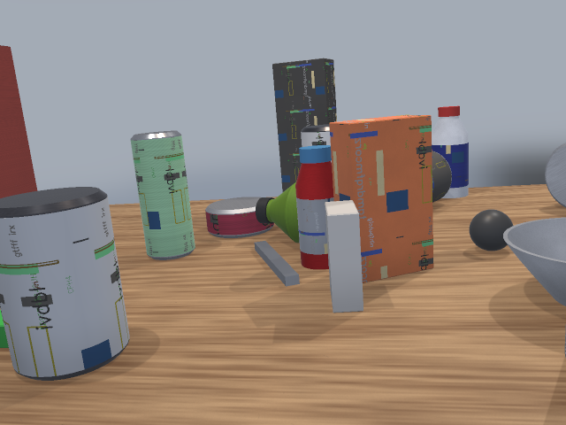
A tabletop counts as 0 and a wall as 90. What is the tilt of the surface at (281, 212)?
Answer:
82°
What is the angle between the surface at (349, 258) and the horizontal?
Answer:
90°
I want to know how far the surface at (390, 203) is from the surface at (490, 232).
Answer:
11.3cm
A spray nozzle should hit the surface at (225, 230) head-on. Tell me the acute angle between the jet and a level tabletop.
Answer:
1°
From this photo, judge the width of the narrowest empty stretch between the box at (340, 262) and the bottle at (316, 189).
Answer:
5.3cm
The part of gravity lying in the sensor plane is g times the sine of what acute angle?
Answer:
77°
